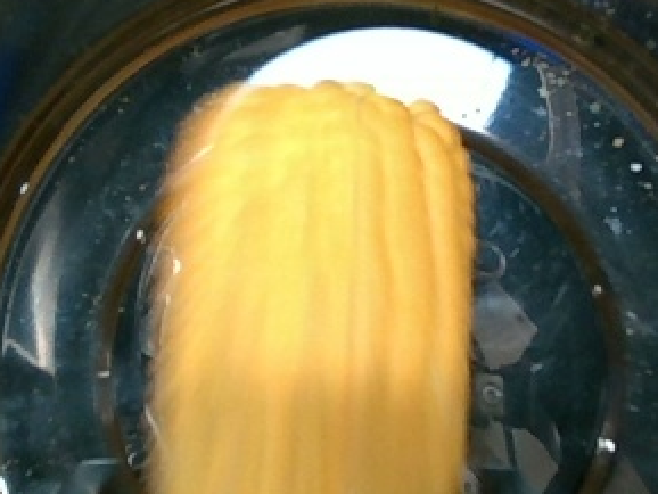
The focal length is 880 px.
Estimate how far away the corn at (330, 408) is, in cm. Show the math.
Real span ≈ 5.6 cm
Opposite edges: (150, 403), (466, 412)
Apparent span = √((466 − 150)² + (412 − 403)²) = 316 px
Distance = focal length × real span / apparent span = 880 × 5.6 / 316 = 15.6 cm
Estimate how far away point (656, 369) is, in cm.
21.2
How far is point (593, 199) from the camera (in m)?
0.212
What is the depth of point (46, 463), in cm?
21.4
